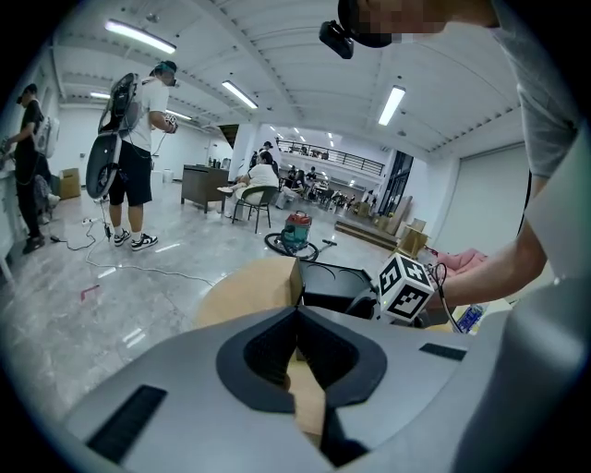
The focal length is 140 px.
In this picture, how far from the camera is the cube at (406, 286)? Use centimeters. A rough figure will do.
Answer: 16
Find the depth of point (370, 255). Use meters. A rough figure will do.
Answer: 2.33
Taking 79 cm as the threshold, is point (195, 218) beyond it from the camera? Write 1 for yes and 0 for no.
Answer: 1
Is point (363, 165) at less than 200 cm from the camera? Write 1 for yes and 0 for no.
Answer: 0
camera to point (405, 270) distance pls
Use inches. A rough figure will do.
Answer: 7
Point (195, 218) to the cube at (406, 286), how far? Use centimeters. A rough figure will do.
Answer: 231
